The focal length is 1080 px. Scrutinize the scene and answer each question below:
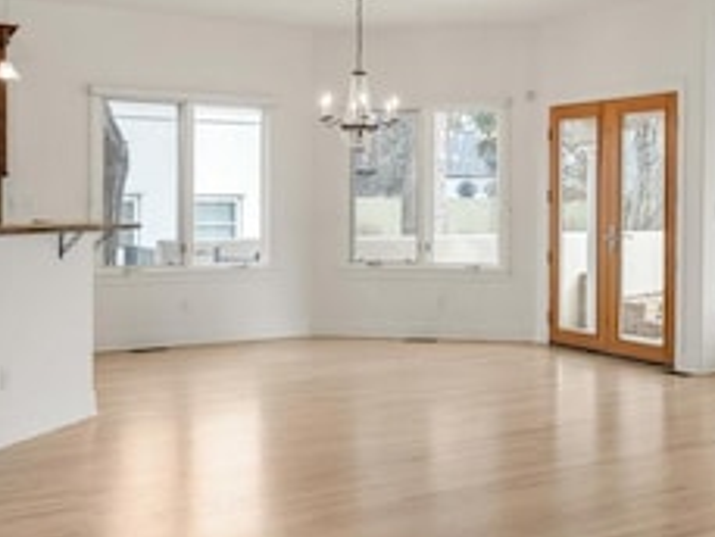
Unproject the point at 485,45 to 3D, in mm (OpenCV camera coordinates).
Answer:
(1197, -2065, 9810)

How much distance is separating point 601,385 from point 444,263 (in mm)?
2843

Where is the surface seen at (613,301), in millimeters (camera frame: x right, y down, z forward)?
(2154, 276, 8810)

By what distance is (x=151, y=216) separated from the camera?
9.98m

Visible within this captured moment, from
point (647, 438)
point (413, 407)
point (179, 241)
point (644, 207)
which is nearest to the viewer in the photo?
point (647, 438)

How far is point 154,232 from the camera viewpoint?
9.98 metres

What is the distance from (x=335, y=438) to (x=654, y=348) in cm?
343

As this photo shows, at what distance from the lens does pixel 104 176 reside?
971 cm

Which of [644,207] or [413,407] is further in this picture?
[644,207]

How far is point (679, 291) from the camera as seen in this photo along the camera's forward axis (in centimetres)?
810

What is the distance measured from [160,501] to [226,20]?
605 cm

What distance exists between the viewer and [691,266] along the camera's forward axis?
7.99 metres

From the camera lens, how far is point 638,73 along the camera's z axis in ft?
27.6

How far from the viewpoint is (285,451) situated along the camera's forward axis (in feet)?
19.0

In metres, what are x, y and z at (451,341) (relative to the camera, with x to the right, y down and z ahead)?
(0.89, 0.67, 9.94)

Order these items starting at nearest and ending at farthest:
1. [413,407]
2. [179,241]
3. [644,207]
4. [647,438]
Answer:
[647,438] → [413,407] → [644,207] → [179,241]

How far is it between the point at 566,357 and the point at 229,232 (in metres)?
3.39

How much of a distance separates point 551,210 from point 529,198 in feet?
1.06

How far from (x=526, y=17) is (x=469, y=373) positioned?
3256 mm

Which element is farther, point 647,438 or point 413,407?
point 413,407

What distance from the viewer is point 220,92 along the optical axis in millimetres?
10044

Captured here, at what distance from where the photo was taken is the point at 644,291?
8.57 m
